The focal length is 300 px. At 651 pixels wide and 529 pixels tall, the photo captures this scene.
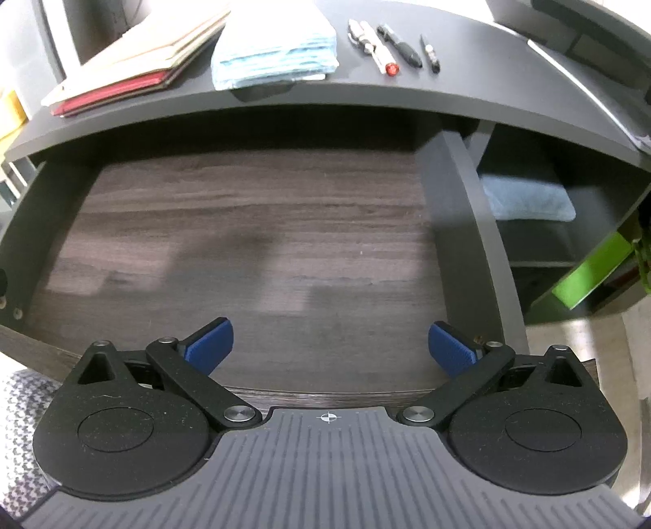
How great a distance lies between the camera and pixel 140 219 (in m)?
0.309

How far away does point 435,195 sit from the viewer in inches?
11.46

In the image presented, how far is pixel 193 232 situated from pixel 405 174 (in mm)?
249

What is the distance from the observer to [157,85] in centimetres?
19.4

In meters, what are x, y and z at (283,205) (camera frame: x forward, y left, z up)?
(0.320, 0.053, 0.058)

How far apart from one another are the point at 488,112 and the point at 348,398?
0.259 meters

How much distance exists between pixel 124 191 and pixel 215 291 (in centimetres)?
22.0

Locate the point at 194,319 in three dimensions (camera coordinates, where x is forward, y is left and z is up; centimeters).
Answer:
(25.4, 12.6, -5.5)

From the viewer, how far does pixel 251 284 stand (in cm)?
27.2

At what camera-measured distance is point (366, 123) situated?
1.283ft

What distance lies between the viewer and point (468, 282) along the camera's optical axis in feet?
0.722

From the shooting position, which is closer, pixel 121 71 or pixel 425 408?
pixel 425 408

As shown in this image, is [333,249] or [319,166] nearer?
[333,249]

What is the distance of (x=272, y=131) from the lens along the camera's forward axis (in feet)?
1.248

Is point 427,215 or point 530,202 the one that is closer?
point 427,215

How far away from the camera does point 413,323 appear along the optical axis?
255 mm

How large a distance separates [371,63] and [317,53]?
64mm
